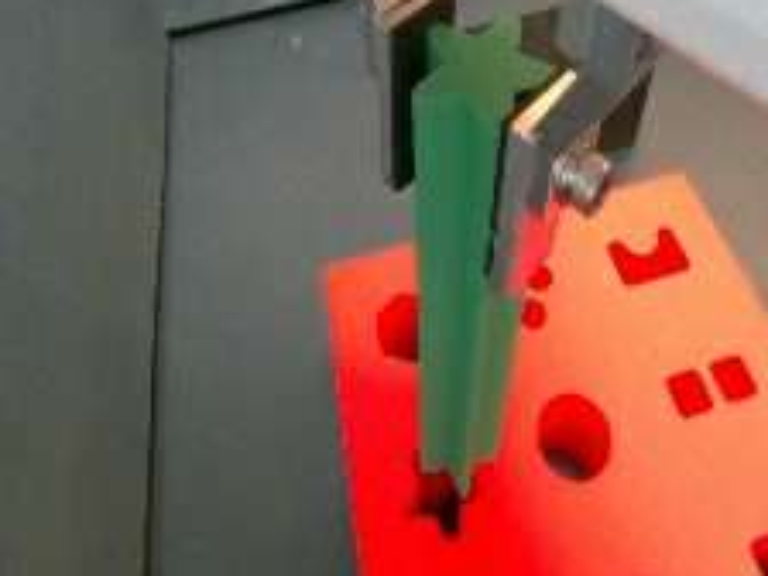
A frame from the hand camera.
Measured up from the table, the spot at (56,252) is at 5.2 cm.
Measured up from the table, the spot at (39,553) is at 4.5 cm.
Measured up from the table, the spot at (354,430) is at 5.0 cm.
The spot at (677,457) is 5.0 cm above the table.
